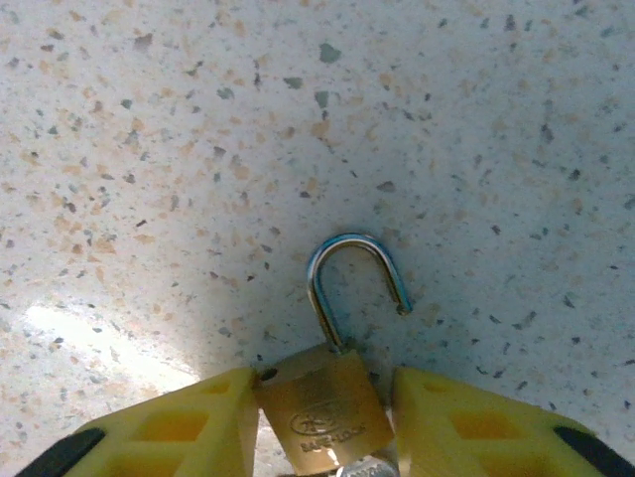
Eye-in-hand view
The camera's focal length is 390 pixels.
the spot at pixel (106, 38) camera distance:
8.0 cm
the spot at pixel (131, 167) camera distance:
8.5 cm
the shackle near (347, 278) camera distance:
8.8 cm
the spot at pixel (543, 30) camera distance:
7.6 cm
the brass padlock near (322, 414) camera distance:
8.5 cm
the spot at pixel (525, 51) camera distance:
7.7 cm
